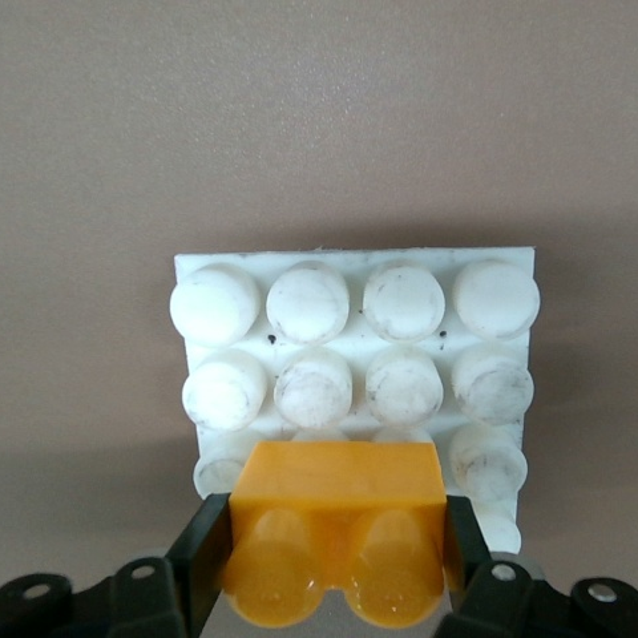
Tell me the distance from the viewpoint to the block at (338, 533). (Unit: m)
Looks like 0.138 m.
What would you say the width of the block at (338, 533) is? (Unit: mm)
Probably around 58 mm.
